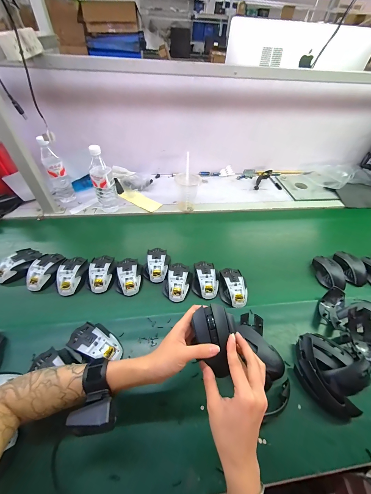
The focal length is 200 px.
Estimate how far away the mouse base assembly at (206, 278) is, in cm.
56.6
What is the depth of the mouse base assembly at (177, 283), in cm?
55.2
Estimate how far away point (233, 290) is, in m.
0.536
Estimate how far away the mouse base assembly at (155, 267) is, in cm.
58.8
